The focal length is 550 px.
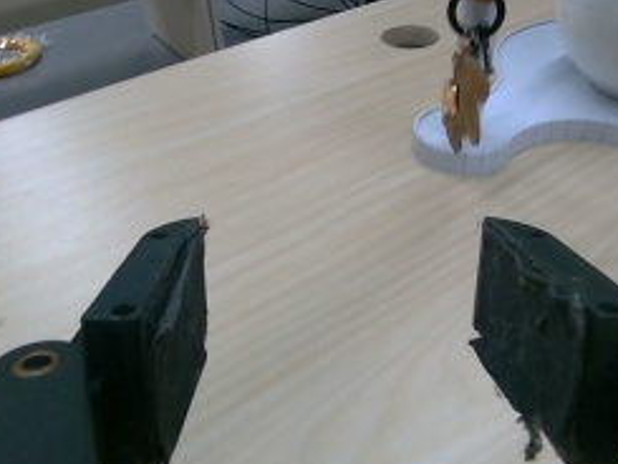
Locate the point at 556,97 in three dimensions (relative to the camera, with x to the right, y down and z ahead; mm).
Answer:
(158, -87, 350)

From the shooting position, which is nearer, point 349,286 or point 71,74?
point 349,286

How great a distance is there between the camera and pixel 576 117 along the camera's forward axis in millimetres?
331

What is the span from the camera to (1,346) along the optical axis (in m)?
0.247

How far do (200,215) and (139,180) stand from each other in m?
0.056

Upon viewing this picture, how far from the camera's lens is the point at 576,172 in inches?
12.39

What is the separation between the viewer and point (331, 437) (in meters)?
0.209

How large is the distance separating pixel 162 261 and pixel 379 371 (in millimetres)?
161

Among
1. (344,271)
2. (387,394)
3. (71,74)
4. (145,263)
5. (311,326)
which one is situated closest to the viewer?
(145,263)

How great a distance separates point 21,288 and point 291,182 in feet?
0.509

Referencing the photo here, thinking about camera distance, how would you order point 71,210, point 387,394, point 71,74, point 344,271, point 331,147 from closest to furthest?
point 387,394 < point 344,271 < point 71,210 < point 331,147 < point 71,74

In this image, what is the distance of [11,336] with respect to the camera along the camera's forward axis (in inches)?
9.86

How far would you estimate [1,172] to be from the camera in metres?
0.350

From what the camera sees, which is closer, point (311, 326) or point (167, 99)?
point (311, 326)

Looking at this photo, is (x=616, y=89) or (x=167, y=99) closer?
(x=616, y=89)

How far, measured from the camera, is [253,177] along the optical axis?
1.080 feet

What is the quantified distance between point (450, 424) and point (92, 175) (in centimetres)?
25.6

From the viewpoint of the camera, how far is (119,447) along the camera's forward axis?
75 mm

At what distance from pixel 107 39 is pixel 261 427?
2.491 m

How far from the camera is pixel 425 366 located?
0.753ft

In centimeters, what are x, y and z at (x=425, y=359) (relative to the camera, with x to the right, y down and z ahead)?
(4.9, 5.3, 23.2)

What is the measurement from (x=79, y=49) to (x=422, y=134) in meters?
2.347

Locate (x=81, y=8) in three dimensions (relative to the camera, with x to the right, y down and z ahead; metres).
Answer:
(-0.666, -0.655, 1.572)
